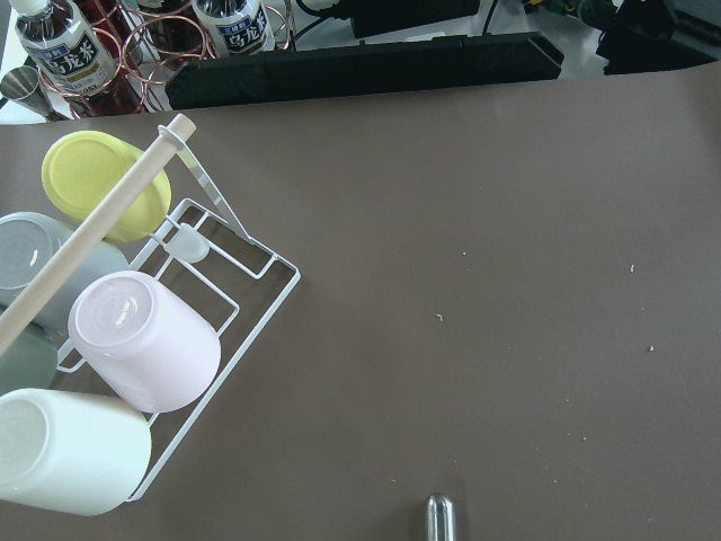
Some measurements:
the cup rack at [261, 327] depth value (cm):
46
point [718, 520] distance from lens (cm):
40
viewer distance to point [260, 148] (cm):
52
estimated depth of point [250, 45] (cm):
51
